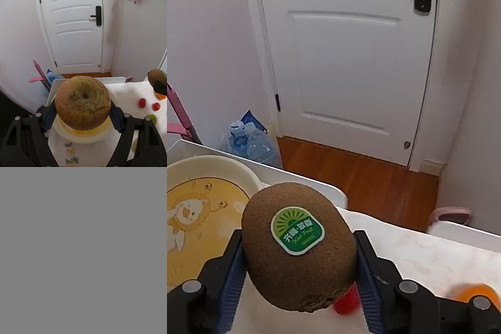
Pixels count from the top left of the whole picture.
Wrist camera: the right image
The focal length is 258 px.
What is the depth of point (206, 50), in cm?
90.3
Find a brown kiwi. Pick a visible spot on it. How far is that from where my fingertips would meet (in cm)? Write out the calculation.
Where the fingertips would meet: pixel (299, 241), depth ≈ 12.9 cm
Brown kiwi: pixel (298, 246), depth ≈ 9.2 cm
Ahead = object depth − fingertip depth = 9.2 − 12.9 = -3.7 cm
Right of the fingertips ≈ -0.1 cm
Down from the fingertips ≈ -0.9 cm
Straight-line distance = √(ahead² + right² + down²) = √((-3.7)² + (-0.1)² + (-0.9)²) = 3.8 cm
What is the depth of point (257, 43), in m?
1.153
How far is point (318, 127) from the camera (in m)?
1.416
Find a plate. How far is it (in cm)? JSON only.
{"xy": [196, 221], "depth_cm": 30.7}
